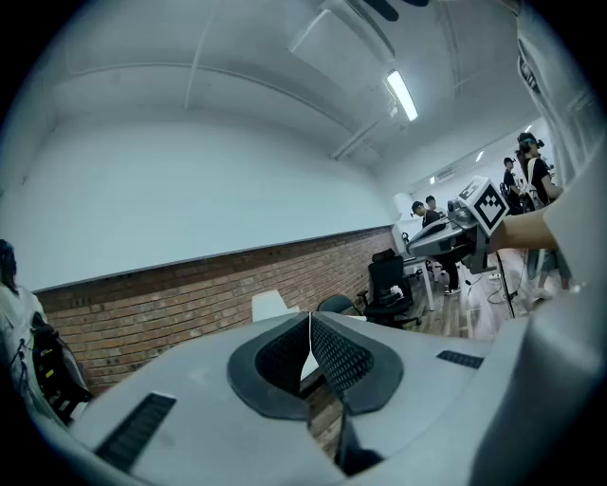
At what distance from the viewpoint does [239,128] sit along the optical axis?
1228 millimetres

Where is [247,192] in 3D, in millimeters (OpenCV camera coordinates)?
(-479, -417, 1097)

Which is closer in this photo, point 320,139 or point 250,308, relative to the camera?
point 250,308

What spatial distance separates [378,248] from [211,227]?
258.0 centimetres

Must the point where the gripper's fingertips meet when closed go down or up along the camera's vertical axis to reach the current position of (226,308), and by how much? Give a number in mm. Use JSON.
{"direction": "down", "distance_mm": 411}

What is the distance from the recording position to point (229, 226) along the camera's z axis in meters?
0.941

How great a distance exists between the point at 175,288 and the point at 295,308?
2.915 ft

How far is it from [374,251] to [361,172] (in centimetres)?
179.4

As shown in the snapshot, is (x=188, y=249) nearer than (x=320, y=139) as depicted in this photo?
Yes

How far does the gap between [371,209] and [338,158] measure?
1.094 m

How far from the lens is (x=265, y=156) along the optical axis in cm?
133.1

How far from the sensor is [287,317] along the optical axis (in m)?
0.096

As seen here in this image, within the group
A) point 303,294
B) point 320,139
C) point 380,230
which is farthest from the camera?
point 380,230

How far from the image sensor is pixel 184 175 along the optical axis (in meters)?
0.811

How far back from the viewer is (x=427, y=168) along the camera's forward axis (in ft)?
7.771

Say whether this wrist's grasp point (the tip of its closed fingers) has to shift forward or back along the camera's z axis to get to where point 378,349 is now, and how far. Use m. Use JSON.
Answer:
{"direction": "back", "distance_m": 0.058}

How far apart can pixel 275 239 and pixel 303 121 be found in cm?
186.7

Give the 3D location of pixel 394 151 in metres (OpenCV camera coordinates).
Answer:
(2.166, -2.232, 2.816)

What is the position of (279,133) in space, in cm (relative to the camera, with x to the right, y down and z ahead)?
(-33.9, -143.7, 159.7)

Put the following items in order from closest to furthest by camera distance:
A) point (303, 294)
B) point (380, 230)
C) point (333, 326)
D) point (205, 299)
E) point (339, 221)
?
point (333, 326) < point (205, 299) < point (303, 294) < point (339, 221) < point (380, 230)

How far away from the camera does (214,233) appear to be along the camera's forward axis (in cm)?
86.4

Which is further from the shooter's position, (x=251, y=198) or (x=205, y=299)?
(x=251, y=198)

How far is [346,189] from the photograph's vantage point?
212.6 cm

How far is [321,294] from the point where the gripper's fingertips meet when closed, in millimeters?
1385

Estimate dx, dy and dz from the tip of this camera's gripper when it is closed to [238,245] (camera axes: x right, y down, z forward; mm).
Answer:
(-471, -35, 832)

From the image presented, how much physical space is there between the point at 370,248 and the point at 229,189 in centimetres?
216.5

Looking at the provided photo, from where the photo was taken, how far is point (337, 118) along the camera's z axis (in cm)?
181.2
